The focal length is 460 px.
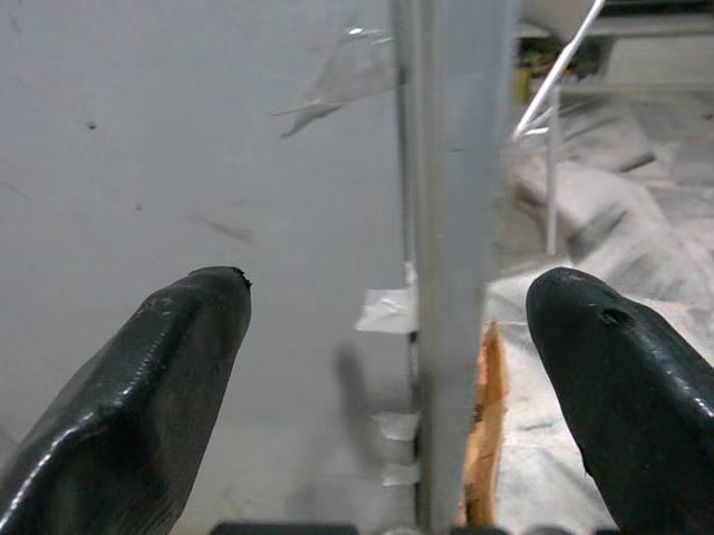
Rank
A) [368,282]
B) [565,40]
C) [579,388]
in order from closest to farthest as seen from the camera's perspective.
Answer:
[579,388] → [368,282] → [565,40]

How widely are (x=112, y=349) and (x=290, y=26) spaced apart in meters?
0.143

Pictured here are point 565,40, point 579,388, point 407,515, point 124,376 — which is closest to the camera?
point 124,376

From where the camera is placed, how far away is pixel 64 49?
18.3 cm

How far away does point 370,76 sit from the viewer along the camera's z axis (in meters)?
0.173

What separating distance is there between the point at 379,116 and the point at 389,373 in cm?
17.6

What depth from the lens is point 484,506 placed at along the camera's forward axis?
75.1cm

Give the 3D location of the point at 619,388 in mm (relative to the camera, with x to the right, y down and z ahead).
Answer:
(41, 19, 71)

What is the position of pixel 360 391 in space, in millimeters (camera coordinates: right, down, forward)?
(0, 86, 317)

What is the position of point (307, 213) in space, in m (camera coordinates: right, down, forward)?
(-0.026, -0.027, 0.220)

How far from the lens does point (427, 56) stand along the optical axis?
6.36 inches

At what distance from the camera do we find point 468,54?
0.158 m

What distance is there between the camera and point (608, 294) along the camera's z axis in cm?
8.2

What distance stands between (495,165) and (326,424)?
0.245 meters

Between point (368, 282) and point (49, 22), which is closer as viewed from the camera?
point (49, 22)

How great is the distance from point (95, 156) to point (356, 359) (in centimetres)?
18.5

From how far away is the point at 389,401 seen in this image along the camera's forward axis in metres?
0.323

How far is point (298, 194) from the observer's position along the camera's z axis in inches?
8.40

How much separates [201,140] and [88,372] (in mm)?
160

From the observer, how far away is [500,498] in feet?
2.684

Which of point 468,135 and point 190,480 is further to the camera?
point 468,135

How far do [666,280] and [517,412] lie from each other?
612 mm

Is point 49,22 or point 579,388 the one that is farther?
point 49,22
